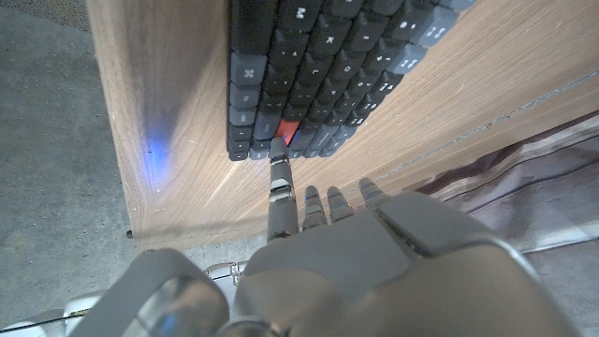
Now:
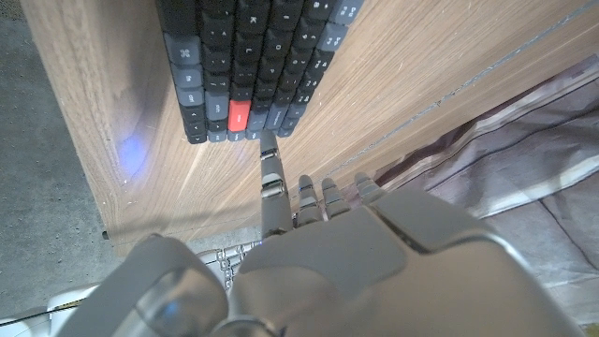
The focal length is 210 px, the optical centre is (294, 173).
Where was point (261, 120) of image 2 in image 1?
[307, 140]
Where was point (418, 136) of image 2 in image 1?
[456, 157]
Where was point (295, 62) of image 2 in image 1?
[360, 84]
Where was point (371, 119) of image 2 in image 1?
[412, 139]
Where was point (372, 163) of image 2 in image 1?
[401, 181]
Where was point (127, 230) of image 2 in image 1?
[151, 233]
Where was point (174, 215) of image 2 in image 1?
[197, 222]
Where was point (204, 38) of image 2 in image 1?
[272, 58]
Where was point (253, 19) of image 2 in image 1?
[330, 39]
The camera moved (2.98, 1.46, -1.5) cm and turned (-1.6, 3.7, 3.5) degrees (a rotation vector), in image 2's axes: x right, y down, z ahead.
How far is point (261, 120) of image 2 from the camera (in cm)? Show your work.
In image 1: (307, 140)
Lens distortion: small
Corrected for the turn = (307, 140) rotated by (1.6, -3.7, -3.5) degrees = (291, 134)
Disparity in x = 291 − 261 = 30 px
Pixels from centre = 291 − 294 = -3 px
Depth = (focal length × move right − pixels from centre × move ahead) ÷ disparity = (210 × 2.98 − (-3) × (-1.5)) ÷ 30 = (625.8 − 4.5) ÷ 30 = 621.3 ÷ 30 = 20.7 cm
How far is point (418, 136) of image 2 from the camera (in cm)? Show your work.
In image 1: (456, 157)
Lens distortion: small
Corrected for the turn = (456, 157) rotated by (1.6, -3.7, -3.5) degrees = (434, 143)
Disparity in x = 434 − 418 = 16 px
Pixels from centre = 434 − 294 = 140 px
Depth = (focal length × move right − pixels from centre × move ahead) ÷ disparity = (210 × 2.98 − 140 × (-1.5)) ÷ 16 = (625.8 − (-210)) ÷ 16 = 835.8 ÷ 16 = 52.2 cm
